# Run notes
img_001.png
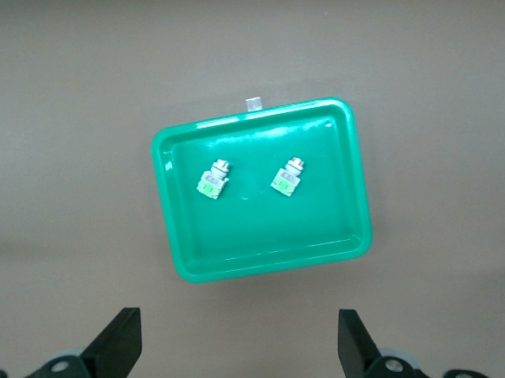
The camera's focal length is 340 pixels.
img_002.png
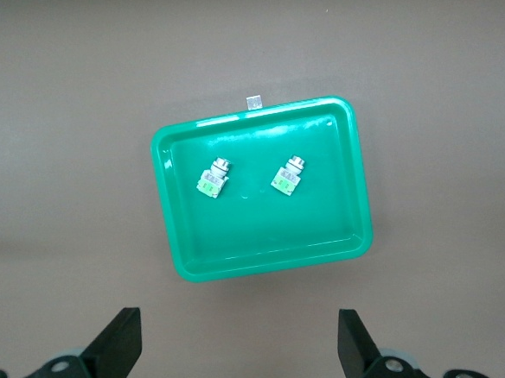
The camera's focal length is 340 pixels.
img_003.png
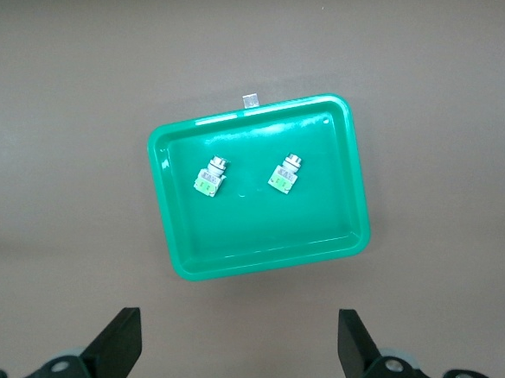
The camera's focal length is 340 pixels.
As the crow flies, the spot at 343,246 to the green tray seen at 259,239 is 14.1 cm.
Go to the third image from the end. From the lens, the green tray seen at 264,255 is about 57.8 cm away.
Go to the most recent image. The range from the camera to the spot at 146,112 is 57.2 cm.
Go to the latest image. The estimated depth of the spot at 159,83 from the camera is 56.5 cm.
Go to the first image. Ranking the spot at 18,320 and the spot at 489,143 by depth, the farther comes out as the spot at 18,320.
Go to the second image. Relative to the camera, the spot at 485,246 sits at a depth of 55.2 cm.
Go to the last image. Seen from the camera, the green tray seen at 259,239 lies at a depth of 57.9 cm.
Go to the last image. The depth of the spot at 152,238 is 59.1 cm.
